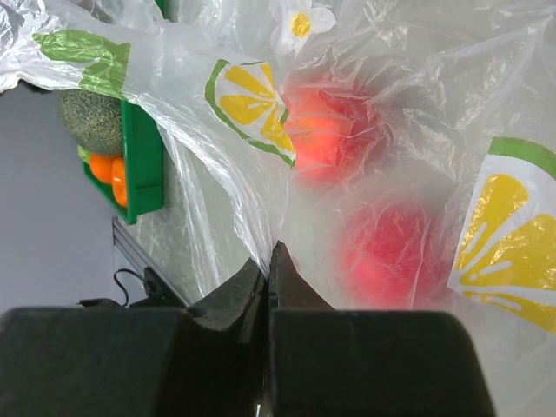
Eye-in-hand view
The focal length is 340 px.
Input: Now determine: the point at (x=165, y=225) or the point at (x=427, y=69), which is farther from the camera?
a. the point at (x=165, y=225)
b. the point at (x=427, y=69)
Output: a. the point at (x=165, y=225)
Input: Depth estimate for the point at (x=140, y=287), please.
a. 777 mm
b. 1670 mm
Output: a. 777 mm
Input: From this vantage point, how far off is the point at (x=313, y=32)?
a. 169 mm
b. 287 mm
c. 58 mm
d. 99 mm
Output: b. 287 mm
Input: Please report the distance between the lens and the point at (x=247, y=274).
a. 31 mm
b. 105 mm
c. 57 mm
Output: b. 105 mm
